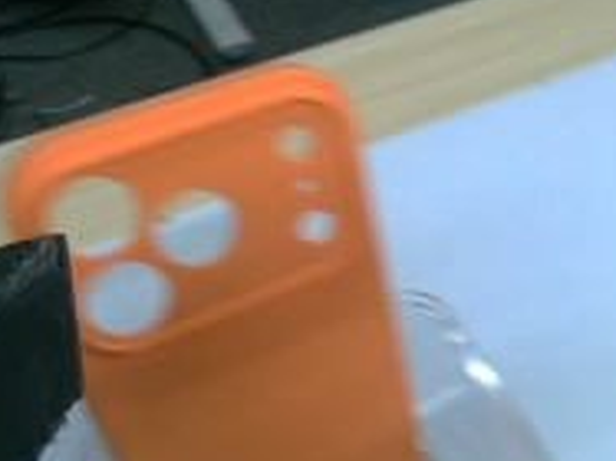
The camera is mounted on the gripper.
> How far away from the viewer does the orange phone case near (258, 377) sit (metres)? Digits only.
0.165
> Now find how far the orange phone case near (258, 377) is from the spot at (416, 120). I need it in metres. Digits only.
0.235
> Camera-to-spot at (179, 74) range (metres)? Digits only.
1.372
